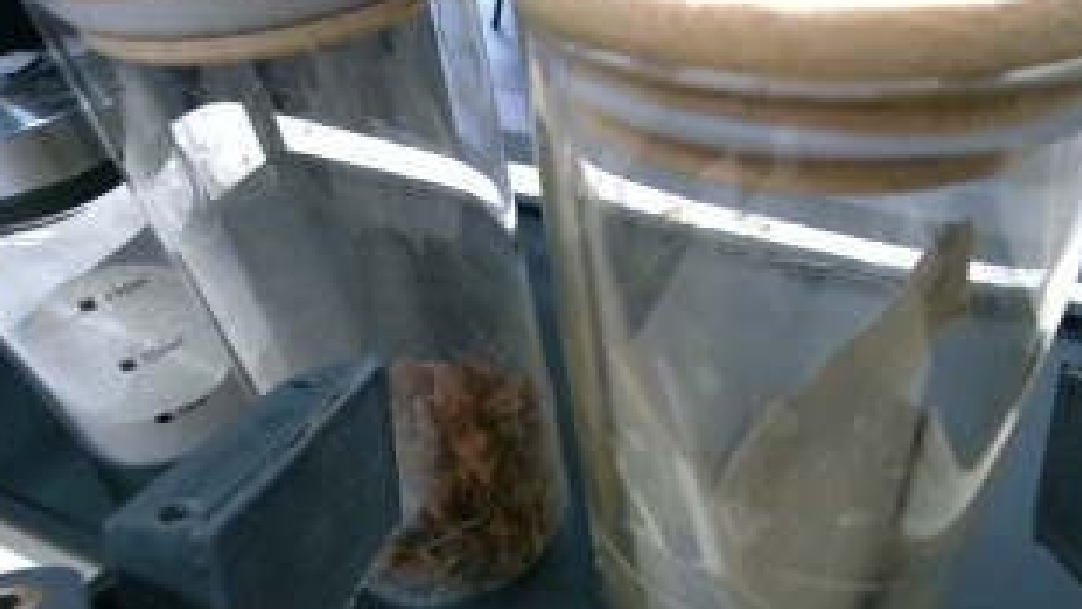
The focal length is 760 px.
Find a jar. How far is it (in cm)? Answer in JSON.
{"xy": [264, 43], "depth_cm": 10.1}
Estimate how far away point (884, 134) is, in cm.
6.3
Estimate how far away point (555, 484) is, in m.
0.201
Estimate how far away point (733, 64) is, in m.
0.061
